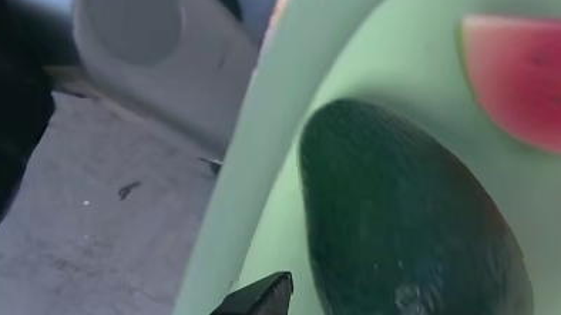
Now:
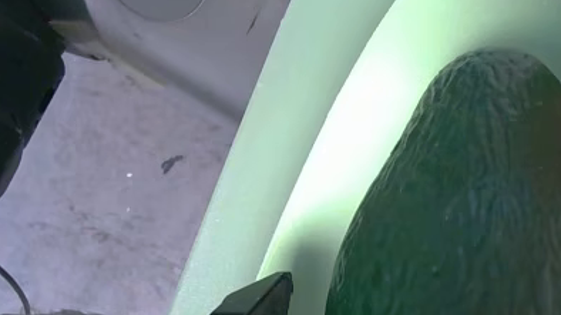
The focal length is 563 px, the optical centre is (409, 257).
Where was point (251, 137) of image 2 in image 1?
[241, 156]
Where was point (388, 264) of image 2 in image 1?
[348, 235]
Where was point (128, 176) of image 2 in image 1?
[85, 203]
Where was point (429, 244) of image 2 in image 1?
[375, 220]
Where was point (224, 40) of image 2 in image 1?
[195, 77]
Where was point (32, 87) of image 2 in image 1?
[30, 123]
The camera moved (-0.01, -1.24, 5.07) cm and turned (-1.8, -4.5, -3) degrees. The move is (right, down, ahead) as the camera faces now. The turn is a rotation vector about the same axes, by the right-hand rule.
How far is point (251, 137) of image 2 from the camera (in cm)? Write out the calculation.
In image 1: (241, 156)
Lens distortion: small
Corrected for the turn = (241, 156) rotated by (1.8, 4.5, 3) degrees = (293, 132)
Shift in x = 293 - 251 = 42 px
Pixels from centre = 293 - 409 = -116 px
Depth = (focal length * move right - pixels from centre * move ahead) / shift = (563 * (-0.01) - (-116) * 5.07) / 42 = (-5.63 - (-588.12)) / 42 = 582.49 / 42 = 13.9 cm
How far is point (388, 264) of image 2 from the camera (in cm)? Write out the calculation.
In image 1: (348, 235)
Lens distortion: small
Corrected for the turn = (348, 235) rotated by (1.8, 4.5, 3) degrees = (394, 215)
Shift in y = 215 - 264 = -49 px
Pixels from centre = 215 - 257 = -42 px
Depth = (focal length * move down - pixels from centre * move ahead) / shift = (563 * (-1.24) - (-42) * 5.07) / (-49) = (-698.12 - (-212.94)) / (-49) = -485.18 / (-49) = 9.9 cm
